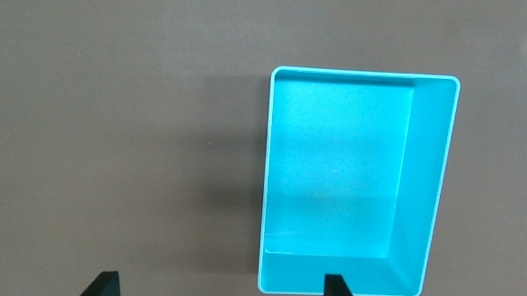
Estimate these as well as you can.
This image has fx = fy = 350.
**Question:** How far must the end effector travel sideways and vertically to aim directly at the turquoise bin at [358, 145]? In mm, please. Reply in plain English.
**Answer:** Aiming the tool tip at the turquoise bin without moving forward requires 191 millimetres right and 31 millimetres up.

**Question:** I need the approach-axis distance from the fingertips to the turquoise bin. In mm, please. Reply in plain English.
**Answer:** The forward distance from the fingertips along the gripper's axis to the turquoise bin is 395 millimetres.

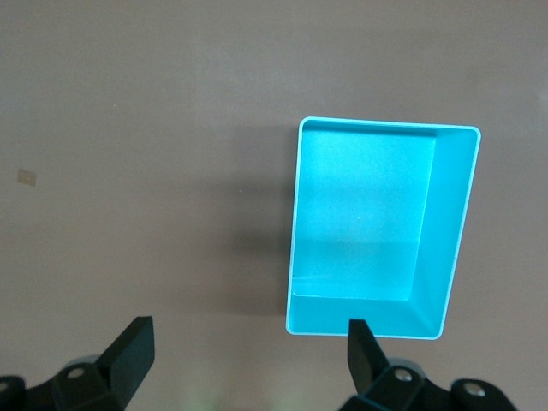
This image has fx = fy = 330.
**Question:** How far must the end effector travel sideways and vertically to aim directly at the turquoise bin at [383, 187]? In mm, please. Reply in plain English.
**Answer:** Aiming the tool tip at the turquoise bin without moving forward requires 192 millimetres right and 46 millimetres up.

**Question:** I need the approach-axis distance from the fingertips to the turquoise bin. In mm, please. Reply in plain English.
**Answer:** The forward distance from the fingertips along the gripper's axis to the turquoise bin is 392 millimetres.

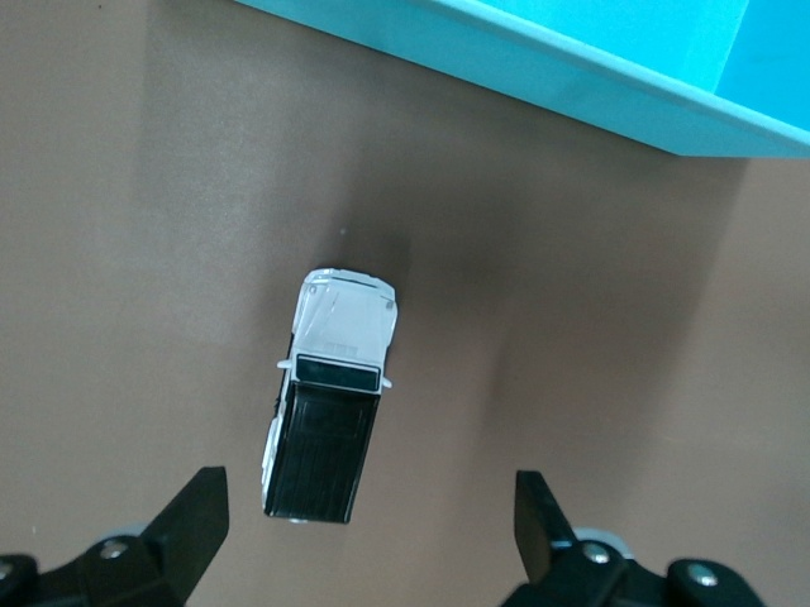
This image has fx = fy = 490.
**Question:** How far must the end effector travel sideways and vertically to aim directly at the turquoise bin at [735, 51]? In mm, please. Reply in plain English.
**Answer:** Aiming the tool tip at the turquoise bin without moving forward requires 196 millimetres right and 189 millimetres up.

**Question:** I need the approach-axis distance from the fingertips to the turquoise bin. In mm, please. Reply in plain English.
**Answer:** The forward distance from the fingertips along the gripper's axis to the turquoise bin is 129 millimetres.

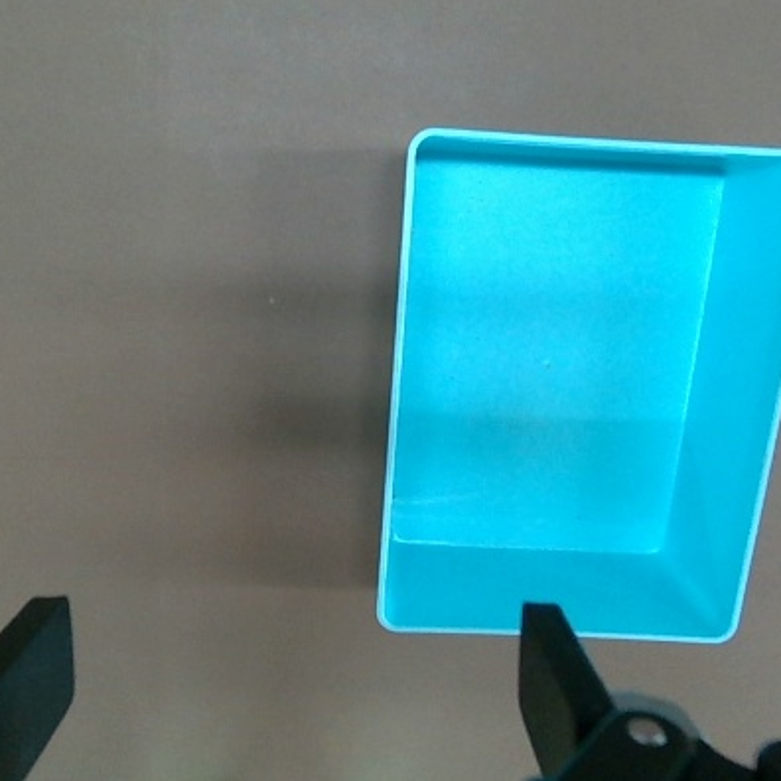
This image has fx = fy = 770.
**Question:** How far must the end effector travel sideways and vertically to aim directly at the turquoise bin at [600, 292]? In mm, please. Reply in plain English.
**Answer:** Aiming the tool tip at the turquoise bin without moving forward requires 192 millimetres right and 52 millimetres up.

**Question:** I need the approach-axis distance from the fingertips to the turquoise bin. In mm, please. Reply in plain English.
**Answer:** The forward distance from the fingertips along the gripper's axis to the turquoise bin is 391 millimetres.

